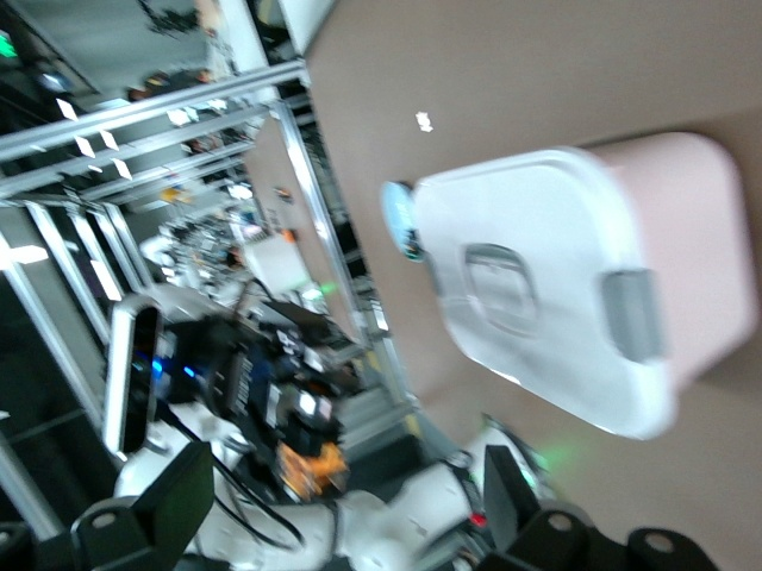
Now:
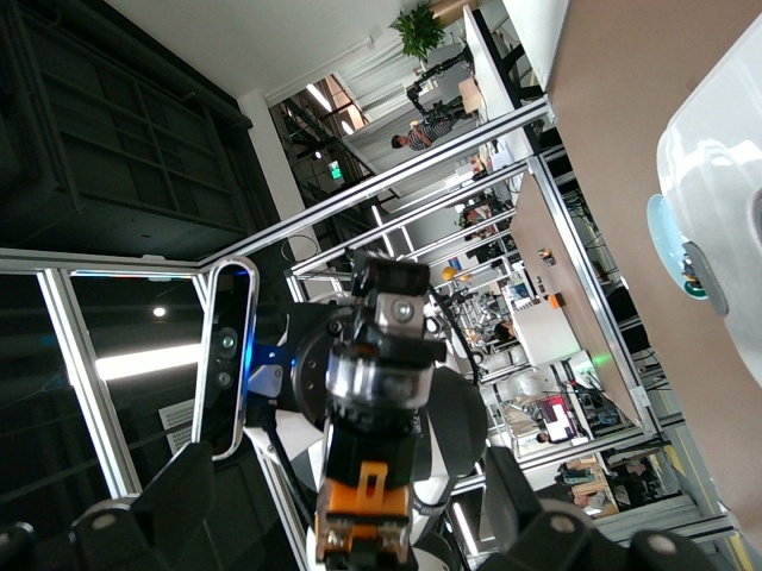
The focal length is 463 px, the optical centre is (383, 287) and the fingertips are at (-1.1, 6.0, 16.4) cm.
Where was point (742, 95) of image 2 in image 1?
[473, 201]
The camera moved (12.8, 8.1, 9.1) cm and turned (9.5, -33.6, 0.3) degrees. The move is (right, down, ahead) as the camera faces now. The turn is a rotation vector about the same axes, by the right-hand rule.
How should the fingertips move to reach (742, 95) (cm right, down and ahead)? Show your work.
Same point in image 1: (473, 201)
Lens distortion: small
Without the rotation = (473, 201) rotated by (-9.5, 33.6, -0.3) degrees = (833, 263)
Parallax in y = 263 - 95 = 168 px
Pixels from centre = 263 - 287 = -24 px
Depth = (focal length * move down - pixels from centre * move ahead) / parallax = (463 * 8.1 - (-24) * 9.1) / 168 = (3750.3 - (-218.4)) / 168 = 3968.7 / 168 = 23.6 cm
Right of the camera: about 18.5 cm
Down from the camera: about -9.9 cm
From the fingertips = (right, down, depth) - fingertips = (18.5, -9.9, 23.6) - (-1.1, 6.0, 16.4) = (19.6, -15.9, 7.2) cm
Would the fingertips close on that exact spot? no
